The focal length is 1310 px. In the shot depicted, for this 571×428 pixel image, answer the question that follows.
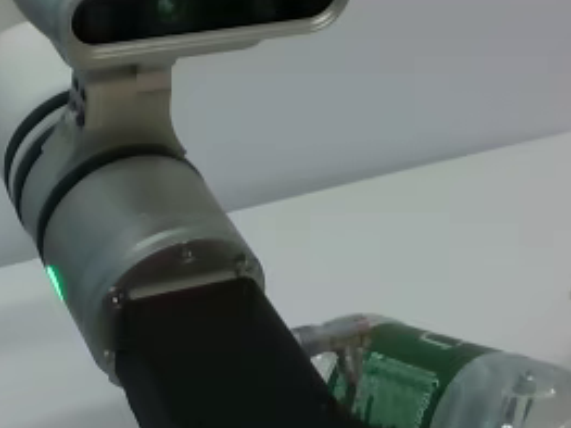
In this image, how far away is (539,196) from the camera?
0.827 metres

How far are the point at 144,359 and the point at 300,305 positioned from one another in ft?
1.202

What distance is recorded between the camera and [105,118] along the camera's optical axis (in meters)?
0.400

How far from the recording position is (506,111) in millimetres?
951

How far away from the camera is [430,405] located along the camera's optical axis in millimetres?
454

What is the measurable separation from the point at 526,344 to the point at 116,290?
30.1 centimetres

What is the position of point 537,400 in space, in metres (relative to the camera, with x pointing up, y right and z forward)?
(-0.060, 0.081, 0.435)

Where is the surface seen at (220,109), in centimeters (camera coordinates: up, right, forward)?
(7.2, -4.5, 90.2)

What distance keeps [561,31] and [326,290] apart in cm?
32.5

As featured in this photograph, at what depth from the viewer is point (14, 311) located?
2.521 feet

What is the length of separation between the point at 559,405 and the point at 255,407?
141 mm

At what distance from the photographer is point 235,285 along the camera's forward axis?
14.88 inches

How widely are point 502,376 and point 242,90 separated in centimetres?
48.6

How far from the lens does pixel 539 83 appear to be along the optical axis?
0.951 metres

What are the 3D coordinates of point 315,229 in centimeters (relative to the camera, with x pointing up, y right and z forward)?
(-1.0, 1.9, 83.3)

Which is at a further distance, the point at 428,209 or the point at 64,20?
the point at 428,209

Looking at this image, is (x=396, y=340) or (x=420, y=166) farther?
(x=420, y=166)

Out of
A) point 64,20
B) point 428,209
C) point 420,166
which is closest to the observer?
point 64,20

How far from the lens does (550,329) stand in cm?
63.4

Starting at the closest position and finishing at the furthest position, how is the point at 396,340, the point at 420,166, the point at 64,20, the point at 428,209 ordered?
the point at 64,20 → the point at 396,340 → the point at 428,209 → the point at 420,166

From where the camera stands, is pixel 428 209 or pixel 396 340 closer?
pixel 396 340

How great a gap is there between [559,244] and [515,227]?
0.044 meters

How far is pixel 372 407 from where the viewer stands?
1.547 ft
